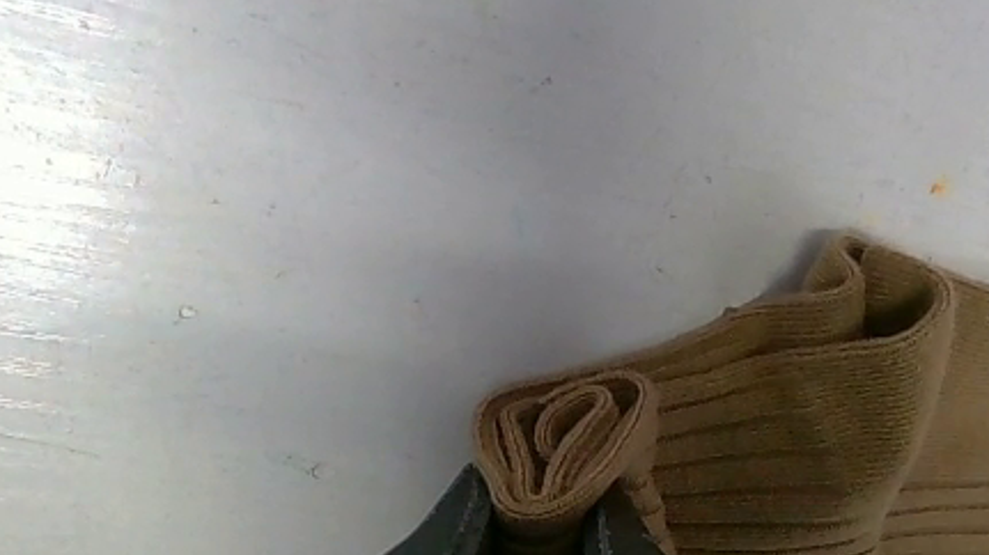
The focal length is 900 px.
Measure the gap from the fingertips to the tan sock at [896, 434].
6.3 cm

